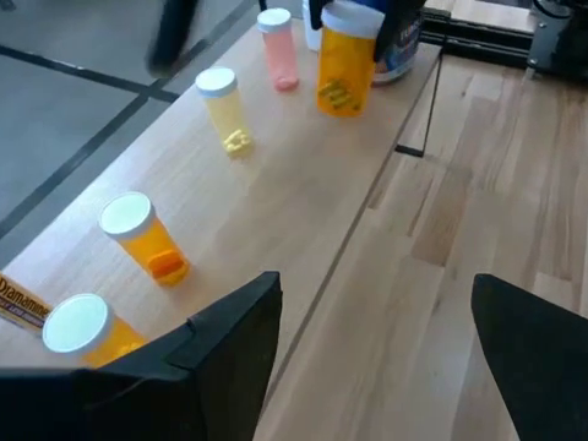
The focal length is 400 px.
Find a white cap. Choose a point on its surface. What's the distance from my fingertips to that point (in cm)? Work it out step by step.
Where the fingertips would meet: pixel (386, 293), depth ≈ 11.0 cm
White cap: pixel (128, 216), depth ≈ 20.3 cm
Ahead = object depth - fingertip depth = 20.3 - 11.0 = 9.3 cm
Right of the fingertips ≈ -12.4 cm
Down from the fingertips ≈ -2.3 cm
Total distance = √(ahead² + right² + down²) = √(9.3² + (-12.4)² + (-2.3)²) = 15.7 cm
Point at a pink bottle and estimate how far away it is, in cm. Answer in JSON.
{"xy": [275, 18], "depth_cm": 31.0}
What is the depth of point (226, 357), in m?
0.067
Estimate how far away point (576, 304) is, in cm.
38.3
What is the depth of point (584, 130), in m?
0.521
